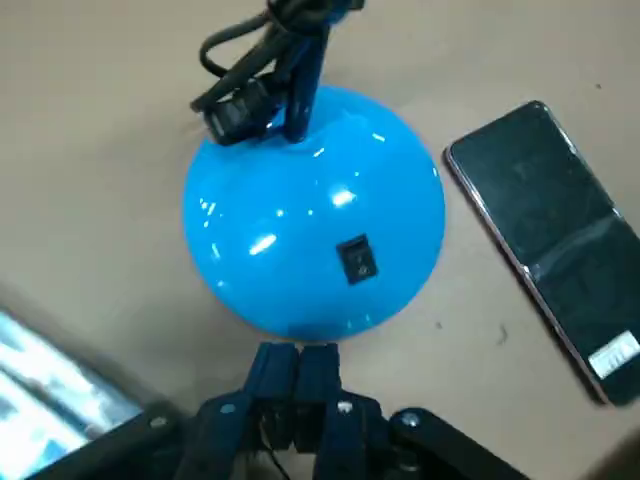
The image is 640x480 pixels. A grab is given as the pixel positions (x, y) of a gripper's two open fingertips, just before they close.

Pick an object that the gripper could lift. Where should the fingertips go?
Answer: [[315, 280], [383, 251]]

